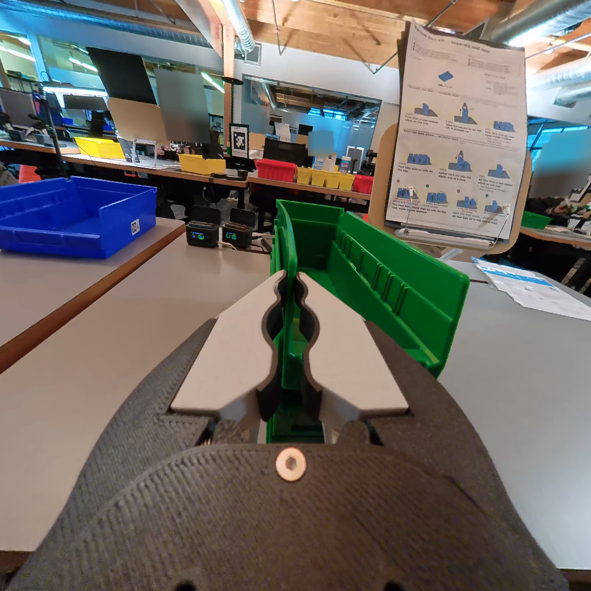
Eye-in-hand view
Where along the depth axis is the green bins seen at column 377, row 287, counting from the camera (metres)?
I'd estimate 0.244 m.
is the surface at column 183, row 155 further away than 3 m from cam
No.
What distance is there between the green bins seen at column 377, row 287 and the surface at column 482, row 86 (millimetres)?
~626 mm
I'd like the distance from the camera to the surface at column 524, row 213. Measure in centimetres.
The depth is 221.6 cm.
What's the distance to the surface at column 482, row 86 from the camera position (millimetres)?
Estimated at 539 mm.
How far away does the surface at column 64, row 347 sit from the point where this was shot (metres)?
It's roughly 0.310 m from the lens.
